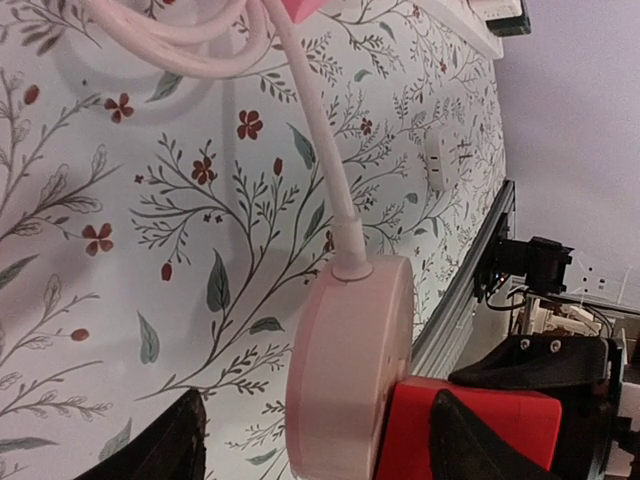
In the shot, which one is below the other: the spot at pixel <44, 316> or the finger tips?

In the shot, the finger tips are below the spot at pixel <44, 316>.

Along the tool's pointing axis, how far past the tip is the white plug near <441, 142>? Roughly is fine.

Close to 25 centimetres.

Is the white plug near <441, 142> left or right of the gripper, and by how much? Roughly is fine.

12 centimetres right, approximately.

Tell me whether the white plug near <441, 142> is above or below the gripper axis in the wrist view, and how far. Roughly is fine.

Estimate: 4 centimetres up.

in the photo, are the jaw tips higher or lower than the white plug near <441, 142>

The jaw tips are lower in the photo.

